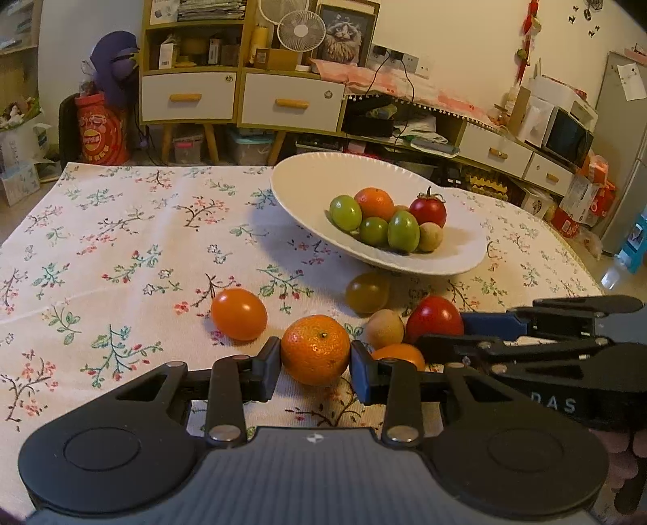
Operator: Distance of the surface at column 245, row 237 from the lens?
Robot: Roughly 24.6cm
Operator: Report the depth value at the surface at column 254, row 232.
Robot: Roughly 25.2cm
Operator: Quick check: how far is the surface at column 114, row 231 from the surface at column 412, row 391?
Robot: Roughly 26.5cm
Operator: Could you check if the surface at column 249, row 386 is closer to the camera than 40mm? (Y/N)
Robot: N
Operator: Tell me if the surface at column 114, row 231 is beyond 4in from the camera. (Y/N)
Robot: Y
